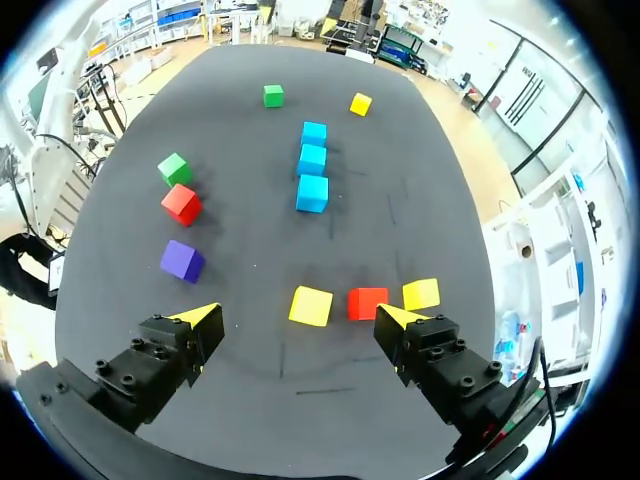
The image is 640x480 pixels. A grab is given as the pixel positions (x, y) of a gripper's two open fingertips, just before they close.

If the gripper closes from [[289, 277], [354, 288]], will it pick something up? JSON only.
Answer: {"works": false, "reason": "slips"}

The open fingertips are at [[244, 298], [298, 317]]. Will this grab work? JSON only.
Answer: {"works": false, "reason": "finger_hits_object"}

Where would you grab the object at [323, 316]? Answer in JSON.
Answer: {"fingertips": [[281, 301], [333, 313]]}

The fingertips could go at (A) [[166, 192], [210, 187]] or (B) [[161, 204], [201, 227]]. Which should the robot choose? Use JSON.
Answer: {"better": "B", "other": "slips"}

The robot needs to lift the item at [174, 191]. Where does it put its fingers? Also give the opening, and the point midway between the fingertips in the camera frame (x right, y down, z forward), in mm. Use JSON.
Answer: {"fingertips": [[162, 211], [209, 206]], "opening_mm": 60, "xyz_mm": [-136, -27, 210]}

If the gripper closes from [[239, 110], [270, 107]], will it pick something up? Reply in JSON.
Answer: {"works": false, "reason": "slips"}

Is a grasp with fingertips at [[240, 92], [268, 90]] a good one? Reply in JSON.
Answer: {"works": false, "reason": "misses"}

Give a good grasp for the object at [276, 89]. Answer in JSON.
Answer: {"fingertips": [[257, 101], [286, 99]]}

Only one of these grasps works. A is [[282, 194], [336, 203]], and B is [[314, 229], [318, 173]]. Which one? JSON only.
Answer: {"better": "A", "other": "blocked"}

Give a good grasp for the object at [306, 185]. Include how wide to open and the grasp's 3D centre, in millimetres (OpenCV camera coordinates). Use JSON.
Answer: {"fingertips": [[286, 195], [331, 201]], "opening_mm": 53, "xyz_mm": [5, -39, 240]}

